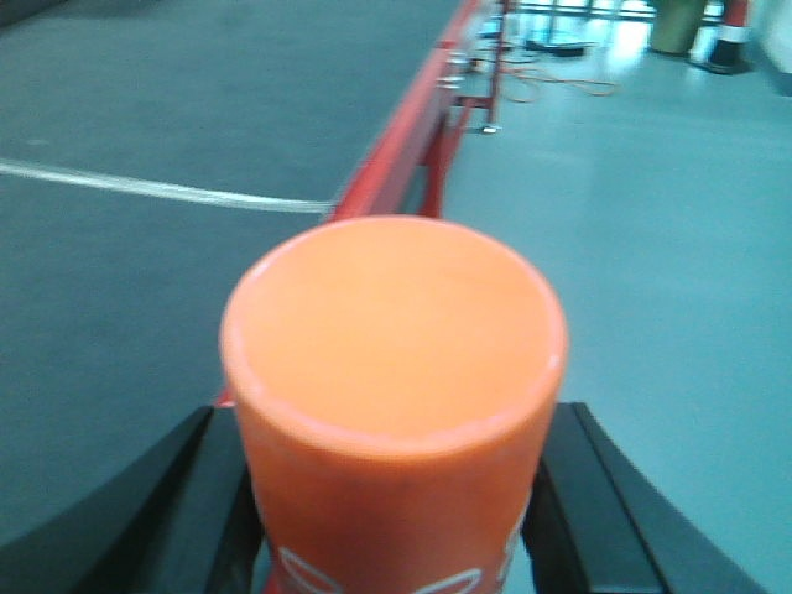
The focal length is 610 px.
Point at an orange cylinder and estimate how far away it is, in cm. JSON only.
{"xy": [394, 345], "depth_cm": 8.5}
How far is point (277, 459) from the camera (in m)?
0.08
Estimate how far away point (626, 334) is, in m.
1.70
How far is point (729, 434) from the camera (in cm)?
143.3
